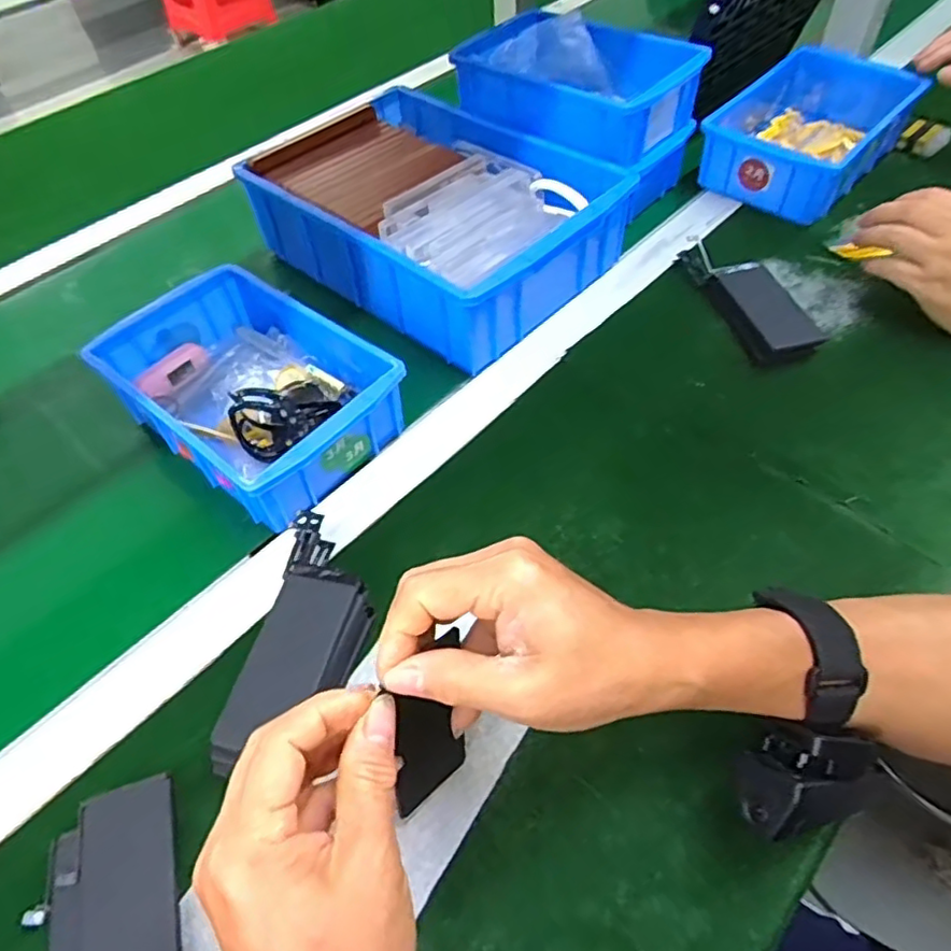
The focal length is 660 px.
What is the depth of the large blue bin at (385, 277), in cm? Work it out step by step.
Edge pixels: (236, 171), (634, 184)
Physical span ≈ 34.8 cm
Apparent span = √((634 - 236)² + (184 - 171)²) = 398 px
Depth = focal length × physical span / apparent span = 660 × 34.8 / 398 = 57.7 cm
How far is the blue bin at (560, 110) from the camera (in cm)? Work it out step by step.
Edge pixels: (459, 44), (692, 117)
Physical span ≈ 21.9 cm
Apparent span = √((692 - 459)² + (117 - 44)²) = 244 px
Depth = focal length × physical span / apparent span = 660 × 21.9 / 244 = 59.2 cm
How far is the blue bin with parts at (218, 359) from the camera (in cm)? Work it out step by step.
Edge pixels: (159, 297), (360, 467)
Physical span ≈ 19.1 cm
Apparent span = √((360 - 159)² + (467 - 297)²) = 263 px
Depth = focal length × physical span / apparent span = 660 × 19.1 / 263 = 47.9 cm
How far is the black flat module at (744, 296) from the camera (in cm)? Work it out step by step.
Edge pixels: (698, 240), (798, 360)
Physical span ≈ 12.9 cm
Apparent span = √((798 - 698)² + (360 - 240)²) = 156 px
Depth = focal length × physical span / apparent span = 660 × 12.9 / 156 = 54.6 cm
